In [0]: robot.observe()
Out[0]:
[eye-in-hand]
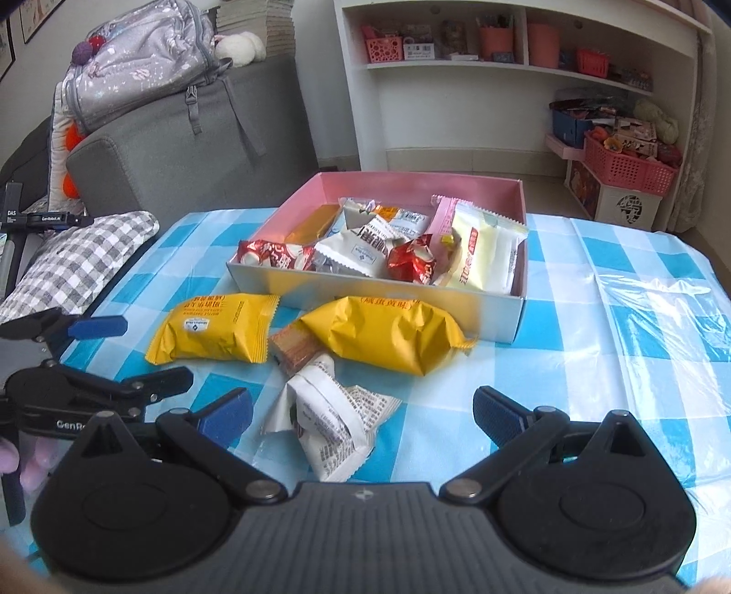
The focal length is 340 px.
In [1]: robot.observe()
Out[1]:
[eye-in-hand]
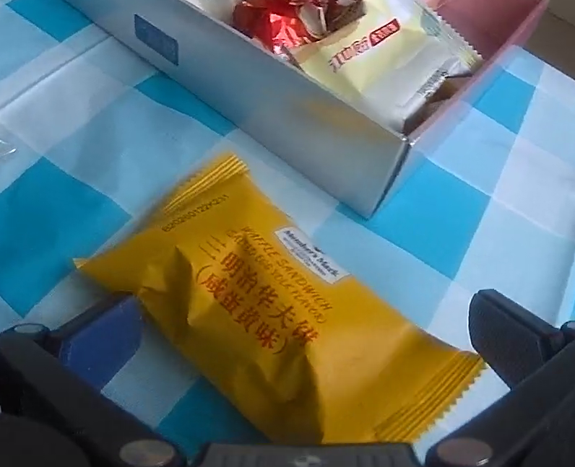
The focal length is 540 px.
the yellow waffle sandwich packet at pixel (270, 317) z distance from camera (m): 0.127
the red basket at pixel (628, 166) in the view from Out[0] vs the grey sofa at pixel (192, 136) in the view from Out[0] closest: grey sofa
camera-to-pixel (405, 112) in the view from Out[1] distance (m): 0.199
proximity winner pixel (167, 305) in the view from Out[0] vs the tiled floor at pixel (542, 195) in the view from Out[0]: pixel (167, 305) in the view from Out[0]
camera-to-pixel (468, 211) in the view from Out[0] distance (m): 0.256
